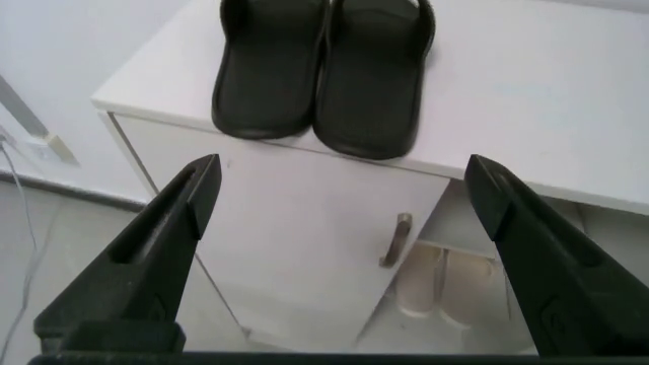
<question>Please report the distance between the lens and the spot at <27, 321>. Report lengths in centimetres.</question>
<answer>90.2 cm</answer>
